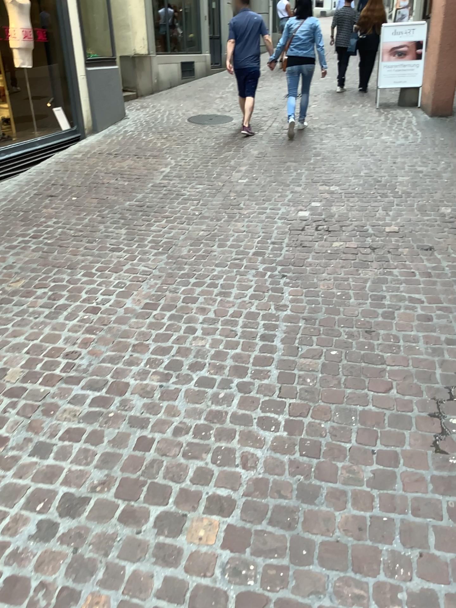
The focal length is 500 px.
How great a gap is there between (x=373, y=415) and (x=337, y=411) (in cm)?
15

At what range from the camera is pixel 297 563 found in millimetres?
1584

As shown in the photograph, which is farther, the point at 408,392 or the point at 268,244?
the point at 268,244

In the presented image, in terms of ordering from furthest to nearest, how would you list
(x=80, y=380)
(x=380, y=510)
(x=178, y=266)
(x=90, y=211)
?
(x=90, y=211)
(x=178, y=266)
(x=80, y=380)
(x=380, y=510)

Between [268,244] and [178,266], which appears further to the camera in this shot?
[268,244]

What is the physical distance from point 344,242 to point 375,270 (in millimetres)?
479

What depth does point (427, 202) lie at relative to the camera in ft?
14.3

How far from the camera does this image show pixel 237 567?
1.58 m

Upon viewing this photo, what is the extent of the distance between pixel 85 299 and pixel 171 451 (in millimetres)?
1426

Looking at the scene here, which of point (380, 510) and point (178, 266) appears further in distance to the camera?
point (178, 266)

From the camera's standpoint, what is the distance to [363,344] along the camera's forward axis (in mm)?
2592

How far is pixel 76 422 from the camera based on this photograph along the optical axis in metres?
2.19

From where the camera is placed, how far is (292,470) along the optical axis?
1.91 m

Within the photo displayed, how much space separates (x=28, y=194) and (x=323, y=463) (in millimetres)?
4187

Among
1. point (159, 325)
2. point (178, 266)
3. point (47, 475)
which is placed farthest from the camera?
point (178, 266)

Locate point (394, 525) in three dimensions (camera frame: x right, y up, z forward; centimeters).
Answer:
(56, -76, 168)

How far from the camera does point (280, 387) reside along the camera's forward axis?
233 cm

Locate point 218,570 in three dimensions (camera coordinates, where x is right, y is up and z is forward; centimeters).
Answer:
(-3, -85, 158)

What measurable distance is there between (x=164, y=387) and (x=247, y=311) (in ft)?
2.54

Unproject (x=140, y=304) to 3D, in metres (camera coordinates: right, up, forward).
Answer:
(-0.53, -0.04, 3.06)

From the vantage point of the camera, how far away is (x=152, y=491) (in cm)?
184

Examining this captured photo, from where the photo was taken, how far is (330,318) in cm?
283

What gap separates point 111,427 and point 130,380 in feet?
1.05
